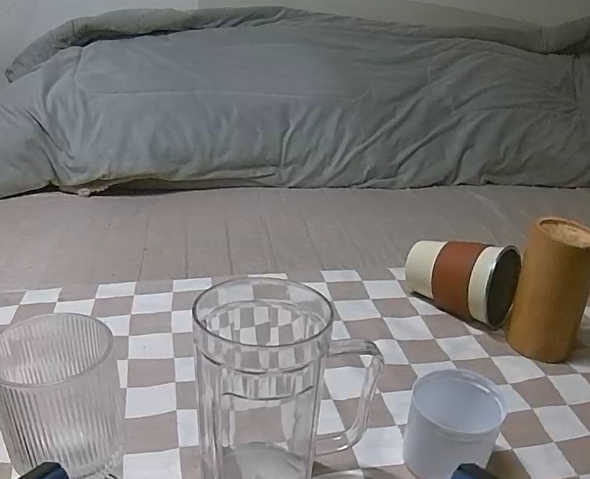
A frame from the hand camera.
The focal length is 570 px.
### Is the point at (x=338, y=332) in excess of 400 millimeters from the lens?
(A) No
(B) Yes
B

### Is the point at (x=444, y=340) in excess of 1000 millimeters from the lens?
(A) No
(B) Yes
A

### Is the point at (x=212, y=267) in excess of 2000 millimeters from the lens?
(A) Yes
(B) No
B

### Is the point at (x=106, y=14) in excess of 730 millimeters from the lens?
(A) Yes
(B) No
A

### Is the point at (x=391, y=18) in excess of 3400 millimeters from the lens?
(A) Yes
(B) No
B

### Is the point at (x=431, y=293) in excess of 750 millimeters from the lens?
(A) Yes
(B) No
B

